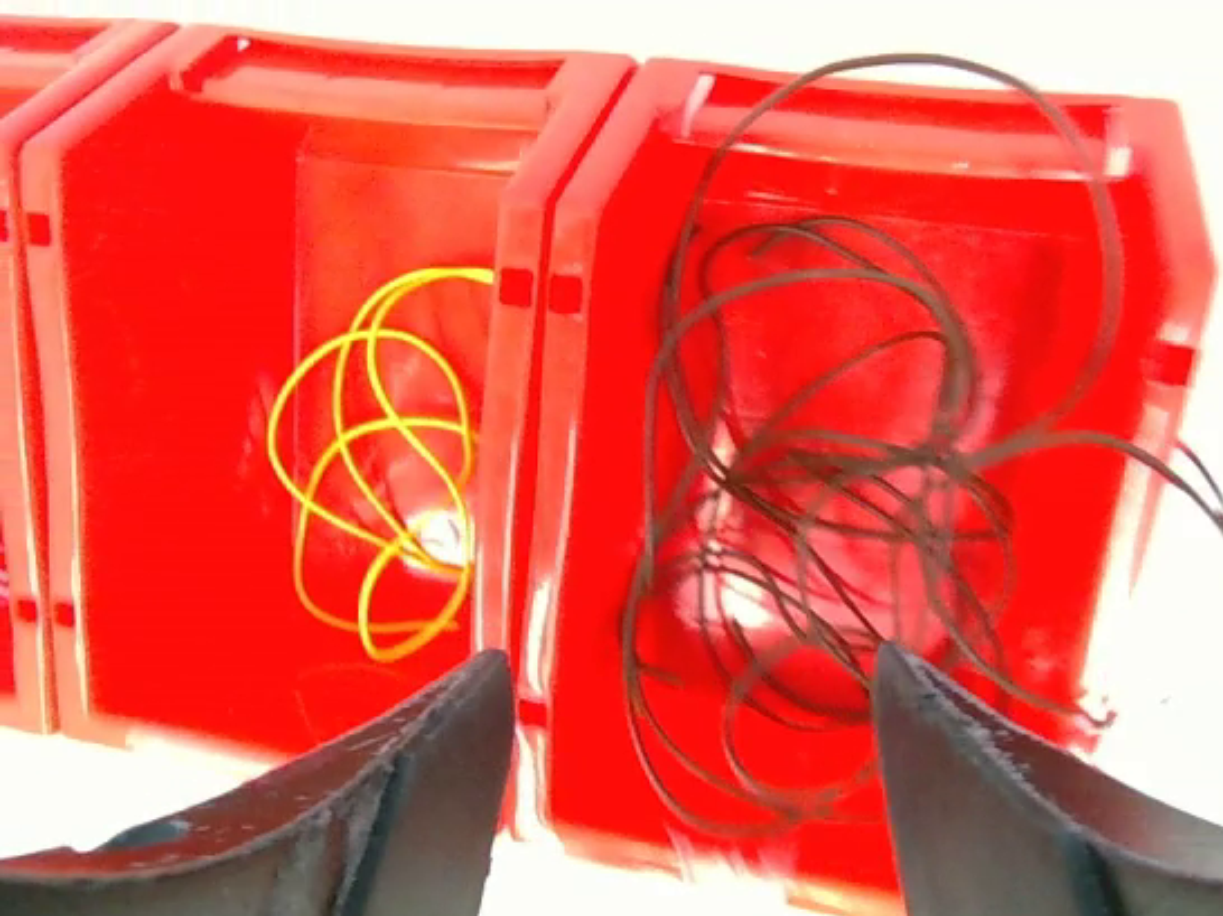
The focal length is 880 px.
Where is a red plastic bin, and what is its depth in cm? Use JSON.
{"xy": [251, 180], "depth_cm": 23.5}
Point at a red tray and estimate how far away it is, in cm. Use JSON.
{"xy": [57, 61], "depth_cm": 21.5}
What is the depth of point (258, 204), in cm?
24.0
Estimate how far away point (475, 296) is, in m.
0.251
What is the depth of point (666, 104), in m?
0.188
